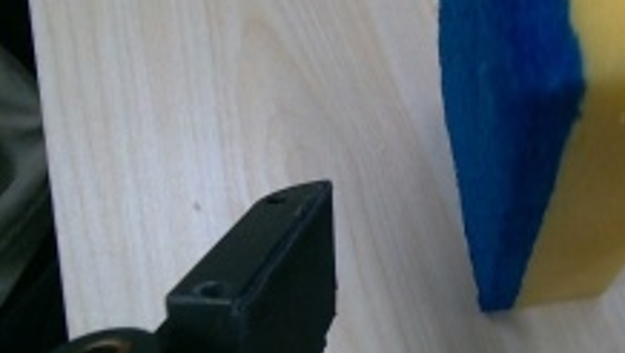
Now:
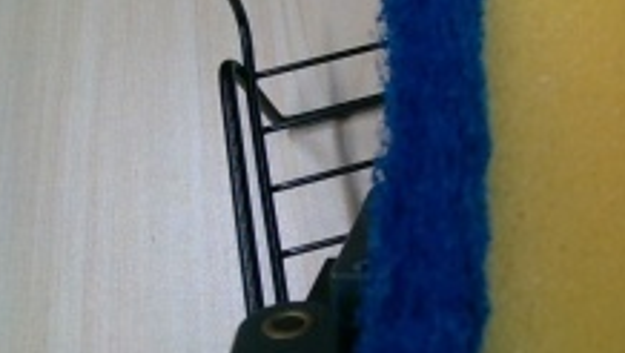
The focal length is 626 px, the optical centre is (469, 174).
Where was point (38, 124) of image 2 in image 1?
out of view
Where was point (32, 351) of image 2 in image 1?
out of view
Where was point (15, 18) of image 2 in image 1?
out of view
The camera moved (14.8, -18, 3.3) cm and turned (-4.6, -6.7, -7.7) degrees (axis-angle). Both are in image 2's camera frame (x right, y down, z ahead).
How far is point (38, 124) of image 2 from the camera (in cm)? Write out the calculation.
In image 1: out of view, so can't triangulate
Depth ~ 21.7 cm
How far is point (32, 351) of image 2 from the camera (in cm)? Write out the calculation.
In image 1: out of view, so can't triangulate
Depth ~ 19.0 cm
